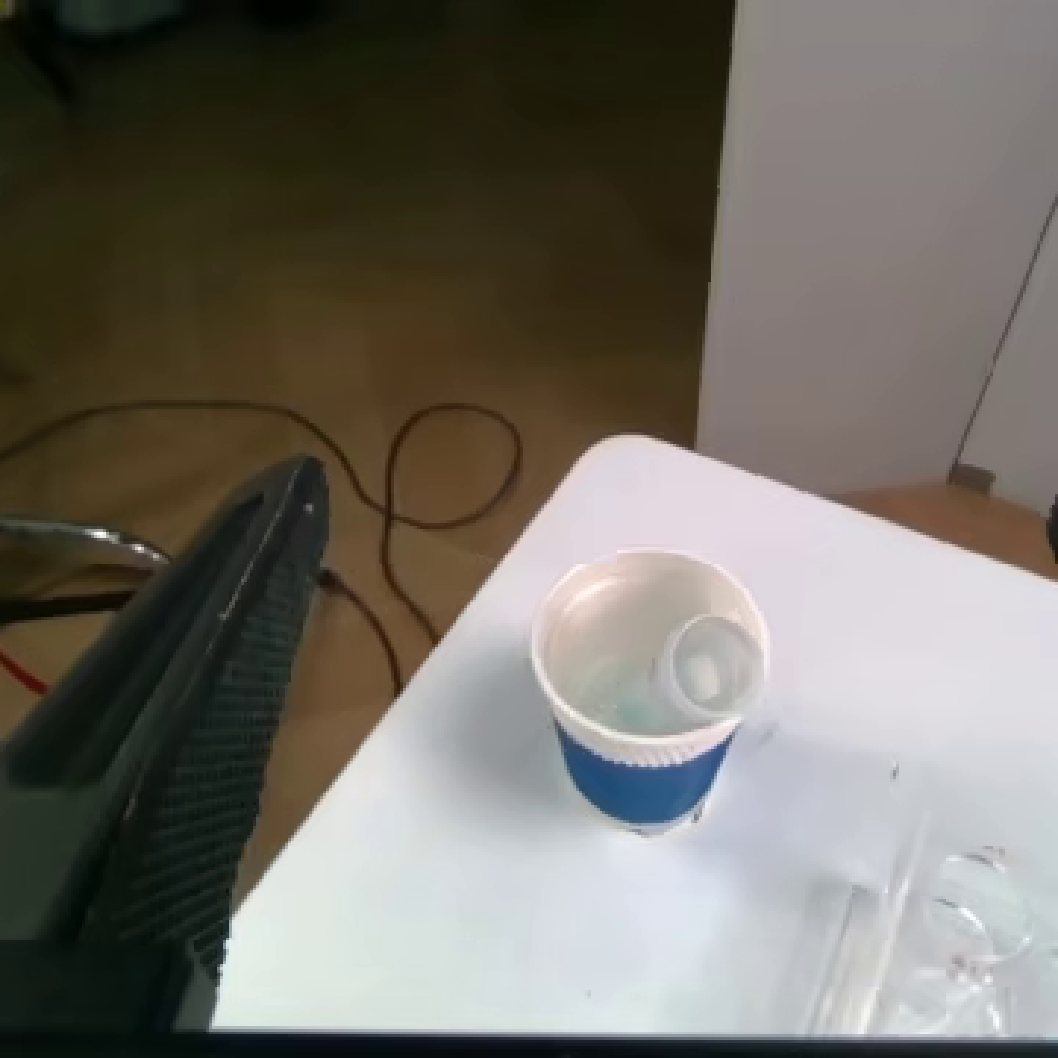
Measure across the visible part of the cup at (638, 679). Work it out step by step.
Actual span ≈ 7.1 cm
Endpoints: (536, 630), (735, 727)
Apparent span = sqrt((735 - 536)^2 + (727 - 630)^2) = 221 px
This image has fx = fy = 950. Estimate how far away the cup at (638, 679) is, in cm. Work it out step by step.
Distance from the camera = focal length * actual span / apparent span = 950 * 7.1 / 221 = 30.5 cm
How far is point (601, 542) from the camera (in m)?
0.457
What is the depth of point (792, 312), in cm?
116.7
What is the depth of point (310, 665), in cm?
133.1
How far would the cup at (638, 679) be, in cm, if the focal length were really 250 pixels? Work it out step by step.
Distance from the camera = focal length * actual span / apparent span = 250 * 7.1 / 221 = 8.0 cm
